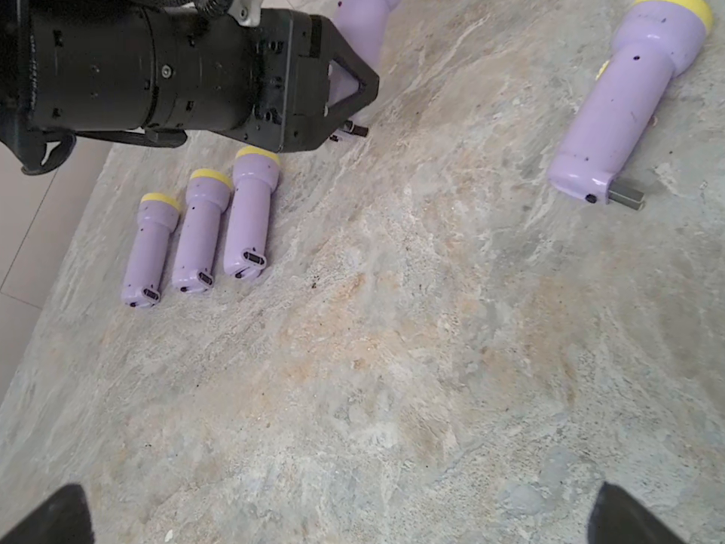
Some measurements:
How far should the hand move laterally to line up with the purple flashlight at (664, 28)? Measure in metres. right: 0.188
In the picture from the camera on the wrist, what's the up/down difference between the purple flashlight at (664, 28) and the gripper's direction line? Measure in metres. up: 0.049
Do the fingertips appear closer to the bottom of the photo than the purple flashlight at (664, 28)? yes
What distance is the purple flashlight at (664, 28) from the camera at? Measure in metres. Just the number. 0.290
